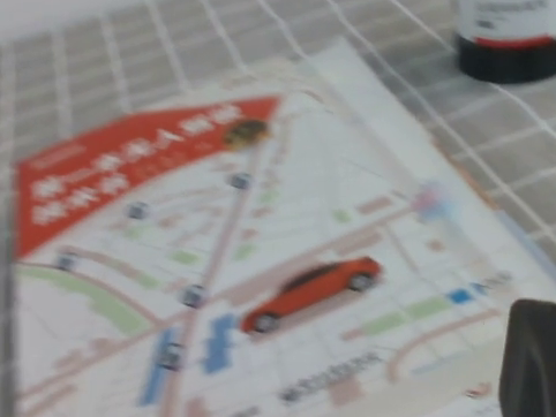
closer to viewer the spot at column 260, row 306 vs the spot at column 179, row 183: the spot at column 260, row 306
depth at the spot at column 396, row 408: 9.3 inches
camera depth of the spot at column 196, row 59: 23.3 inches
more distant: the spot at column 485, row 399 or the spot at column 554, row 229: the spot at column 554, row 229
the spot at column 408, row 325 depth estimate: 9.8 inches
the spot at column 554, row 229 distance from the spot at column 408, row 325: 5.6 inches
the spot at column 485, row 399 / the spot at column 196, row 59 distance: 16.7 inches
